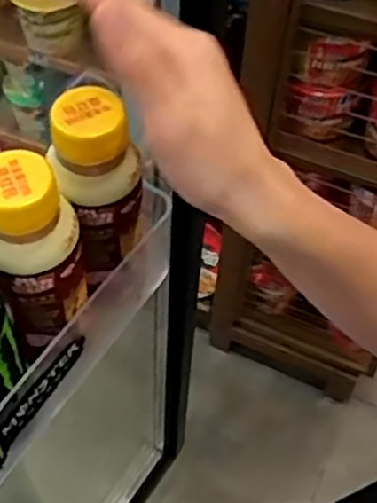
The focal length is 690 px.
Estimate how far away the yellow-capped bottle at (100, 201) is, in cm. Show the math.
Opposite edges: (67, 89), (120, 262)
Physical span ≈ 10.8 cm
Span in the image = √((120 - 67)² + (262 - 89)²) = 181 px
Depth = focal length × physical span / span in the image = 690 × 10.8 / 181 = 41.2 cm
